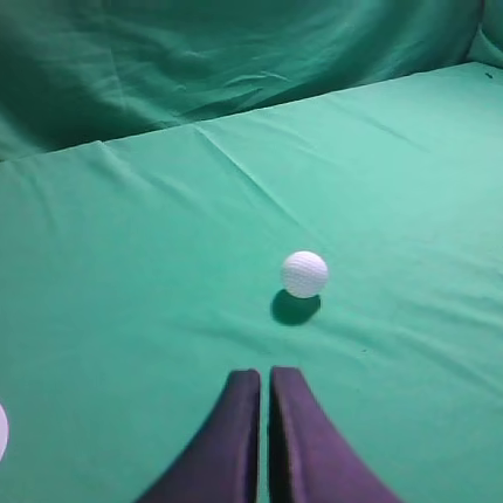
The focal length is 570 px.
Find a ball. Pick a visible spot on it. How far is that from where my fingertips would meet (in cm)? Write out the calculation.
Where the fingertips would meet: pixel (268, 412), depth ≈ 12.0 cm
Ball: pixel (305, 269), depth ≈ 47.7 cm
Ahead = object depth - fingertip depth = 47.7 - 12.0 = 35.7 cm
Right of the fingertips ≈ 3.8 cm
Down from the fingertips ≈ -2.5 cm
Distance = sqrt(ahead^2 + right^2 + down^2) = sqrt(35.7^2 + 3.8^2 + (-2.5)^2) = 36.0 cm
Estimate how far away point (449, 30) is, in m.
0.98
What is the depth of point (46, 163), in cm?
71.3
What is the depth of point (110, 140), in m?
0.76
